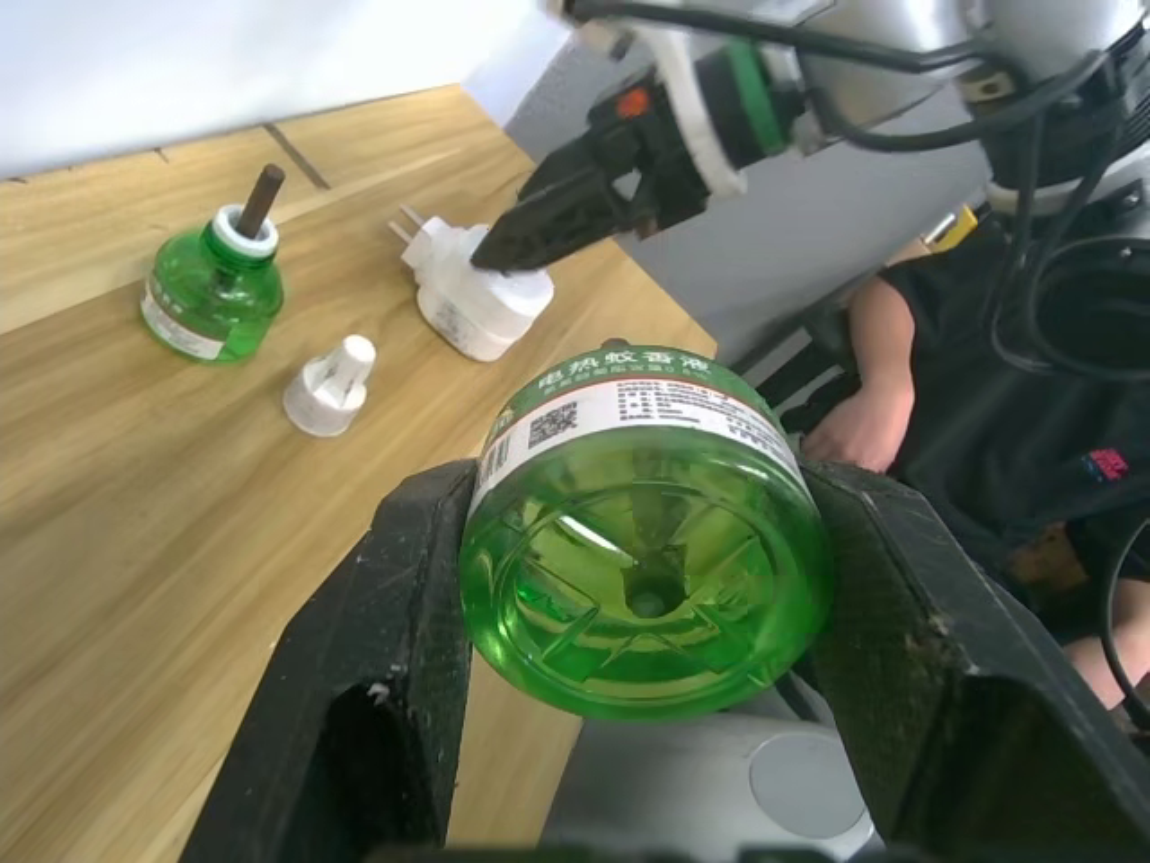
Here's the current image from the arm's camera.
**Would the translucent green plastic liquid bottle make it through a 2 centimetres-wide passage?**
no

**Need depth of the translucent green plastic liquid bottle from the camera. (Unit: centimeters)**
7.9 centimetres

